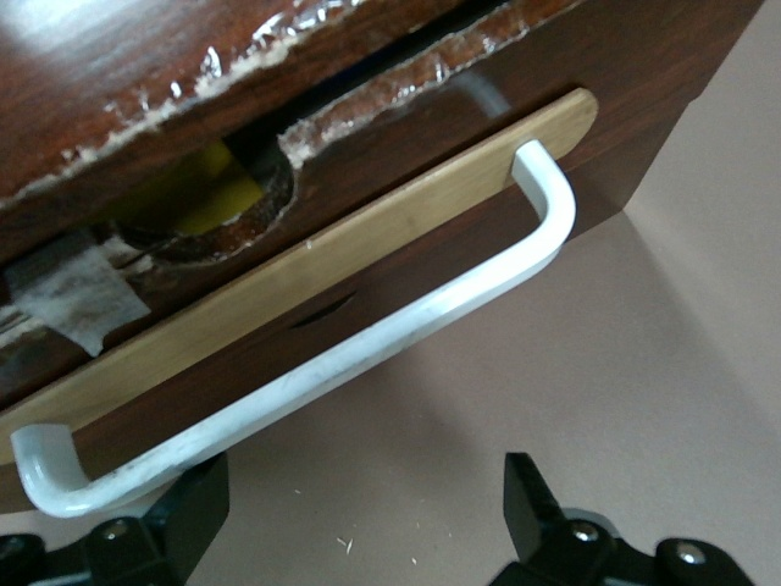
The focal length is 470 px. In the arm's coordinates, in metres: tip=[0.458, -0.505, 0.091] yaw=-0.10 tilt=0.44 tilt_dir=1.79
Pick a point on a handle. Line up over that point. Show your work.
Handle: pixel (55, 482)
Spot straight below the gripper: (403, 470)
Offset right in the picture ≈ -0.075 m
Offset up in the picture ≈ 0.000 m
Picture right, in the arm's axes = (cos(yaw), sin(yaw)) = (cos(-0.10), sin(-0.10)) = (0.995, -0.100)
Picture up, in the arm's axes = (-sin(yaw), cos(yaw)) = (0.100, 0.995)
Move = offset right × picture right + offset up × picture up = -0.075 × (0.995, -0.100) + 0.000 × (0.100, 0.995) = (-0.075, 0.007) m
Target = tip + move = (0.458, -0.505) + (-0.075, 0.007) = (0.383, -0.498) m
Distance to move = √((-0.075)² + 0.007²) = 0.075 m
Lined up before the move (within 0.02 m)? 0.075 ≥ 0.02, so no
